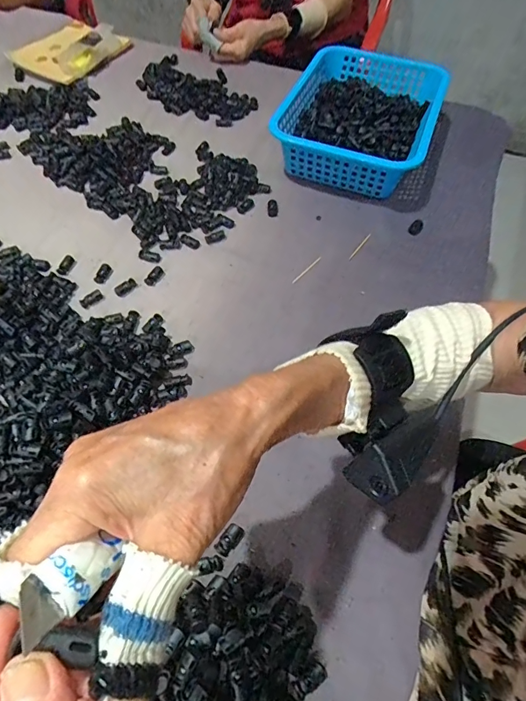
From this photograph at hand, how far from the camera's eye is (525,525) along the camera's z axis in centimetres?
27.8

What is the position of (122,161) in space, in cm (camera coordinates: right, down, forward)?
(-21.4, -28.9, 63.7)

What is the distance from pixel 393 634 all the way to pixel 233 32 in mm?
983

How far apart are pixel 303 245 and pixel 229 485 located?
1.509 ft

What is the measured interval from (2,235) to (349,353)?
55.4cm

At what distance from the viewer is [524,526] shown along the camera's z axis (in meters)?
0.28

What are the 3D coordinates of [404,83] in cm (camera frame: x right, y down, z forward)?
(23.4, -44.2, 69.0)

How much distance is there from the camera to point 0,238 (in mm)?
570

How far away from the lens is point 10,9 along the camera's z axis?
890mm

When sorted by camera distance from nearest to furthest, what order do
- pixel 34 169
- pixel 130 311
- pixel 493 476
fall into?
pixel 493 476 → pixel 130 311 → pixel 34 169

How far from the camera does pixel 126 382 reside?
0.43m

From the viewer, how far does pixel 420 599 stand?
348 mm

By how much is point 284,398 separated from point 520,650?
24.0cm

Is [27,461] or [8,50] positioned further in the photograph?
[8,50]

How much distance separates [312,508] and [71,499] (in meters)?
0.28

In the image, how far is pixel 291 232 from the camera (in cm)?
58.7

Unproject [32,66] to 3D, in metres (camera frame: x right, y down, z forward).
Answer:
(-0.430, -0.529, 0.778)

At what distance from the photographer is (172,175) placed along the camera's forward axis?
2.103 feet

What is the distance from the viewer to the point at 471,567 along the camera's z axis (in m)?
0.32

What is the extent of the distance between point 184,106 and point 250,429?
0.74 metres

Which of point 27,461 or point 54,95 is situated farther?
point 54,95

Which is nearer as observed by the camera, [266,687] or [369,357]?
[369,357]

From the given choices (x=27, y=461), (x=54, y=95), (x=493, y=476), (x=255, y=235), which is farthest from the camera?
(x=54, y=95)
